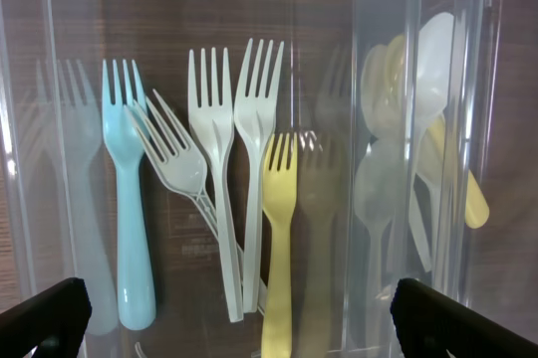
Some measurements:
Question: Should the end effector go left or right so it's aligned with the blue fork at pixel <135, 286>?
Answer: left

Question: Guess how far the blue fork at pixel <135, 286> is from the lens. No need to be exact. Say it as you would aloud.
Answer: nineteen centimetres

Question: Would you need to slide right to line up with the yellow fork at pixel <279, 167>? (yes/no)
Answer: yes

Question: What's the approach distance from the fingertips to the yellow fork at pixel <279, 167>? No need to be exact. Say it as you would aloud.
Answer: twelve centimetres

